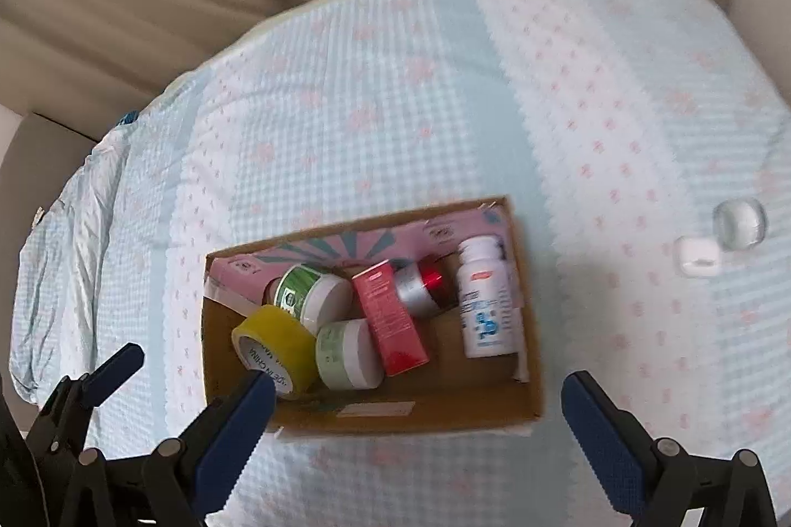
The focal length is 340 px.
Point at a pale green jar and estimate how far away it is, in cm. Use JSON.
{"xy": [346, 353], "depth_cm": 29.0}
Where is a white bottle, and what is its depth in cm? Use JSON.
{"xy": [484, 296], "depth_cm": 28.5}
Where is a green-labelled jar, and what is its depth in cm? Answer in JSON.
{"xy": [311, 296], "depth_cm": 31.0}
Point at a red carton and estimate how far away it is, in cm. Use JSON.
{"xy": [391, 323], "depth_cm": 31.2}
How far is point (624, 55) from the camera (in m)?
0.32
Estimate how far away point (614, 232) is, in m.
0.30
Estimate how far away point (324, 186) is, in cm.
41.2
